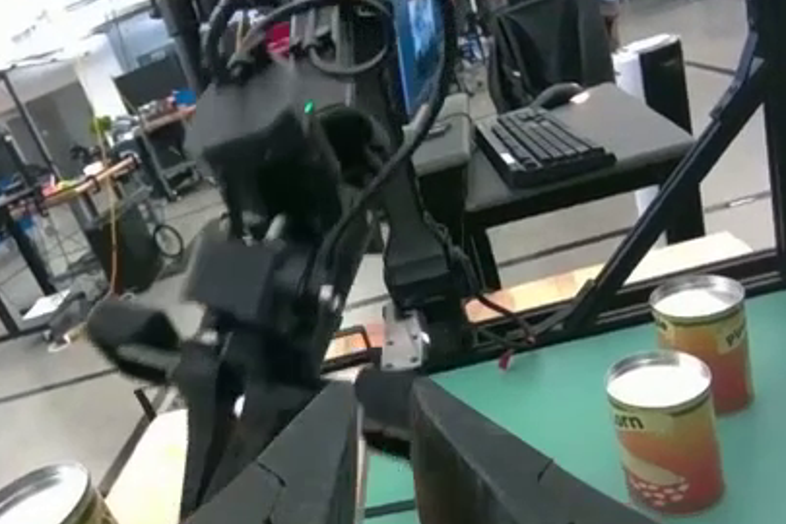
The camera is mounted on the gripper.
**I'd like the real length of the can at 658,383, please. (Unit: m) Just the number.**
0.115

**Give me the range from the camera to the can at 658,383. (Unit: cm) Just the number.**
43.5

